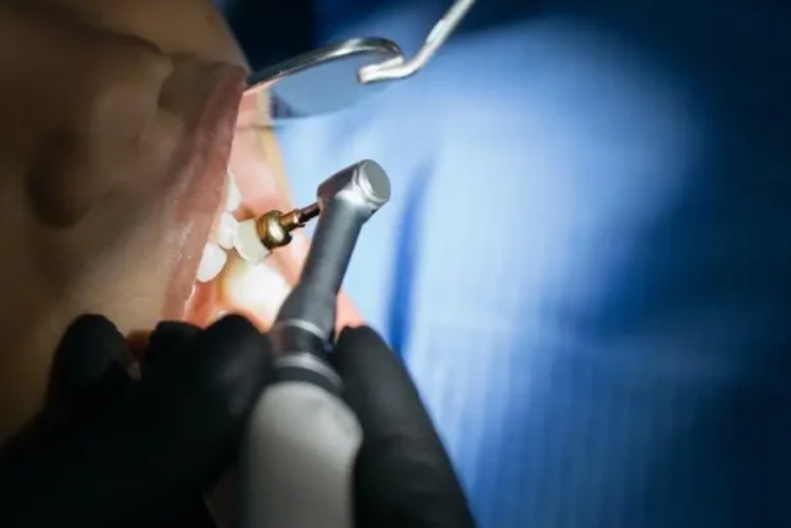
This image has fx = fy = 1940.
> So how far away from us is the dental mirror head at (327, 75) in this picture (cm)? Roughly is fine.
29 centimetres.
